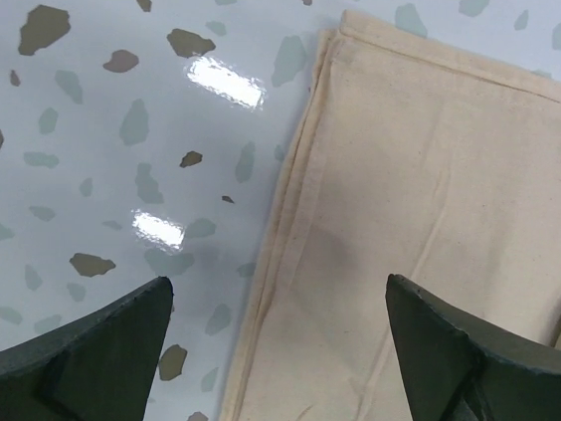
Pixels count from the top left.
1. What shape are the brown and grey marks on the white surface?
Irregular, rounded blotches
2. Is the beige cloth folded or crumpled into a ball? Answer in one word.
Folded
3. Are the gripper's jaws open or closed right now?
They are open.
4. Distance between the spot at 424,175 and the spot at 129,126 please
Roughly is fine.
132 millimeters
